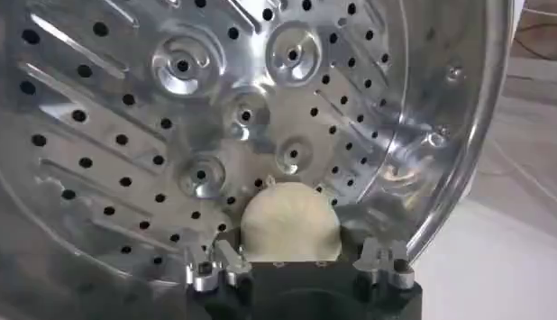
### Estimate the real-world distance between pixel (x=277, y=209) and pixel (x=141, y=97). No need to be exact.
~11 cm

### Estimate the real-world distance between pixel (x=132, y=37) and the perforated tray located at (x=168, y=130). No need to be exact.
~5 cm

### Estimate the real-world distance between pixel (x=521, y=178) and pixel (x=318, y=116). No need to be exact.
~69 cm

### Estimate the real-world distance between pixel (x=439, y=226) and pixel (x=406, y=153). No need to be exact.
~6 cm

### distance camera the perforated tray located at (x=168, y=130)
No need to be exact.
Around 18 cm.

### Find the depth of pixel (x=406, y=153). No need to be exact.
Somewhere near 25 cm.

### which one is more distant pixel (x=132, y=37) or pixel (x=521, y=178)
Pixel (x=521, y=178) is more distant.

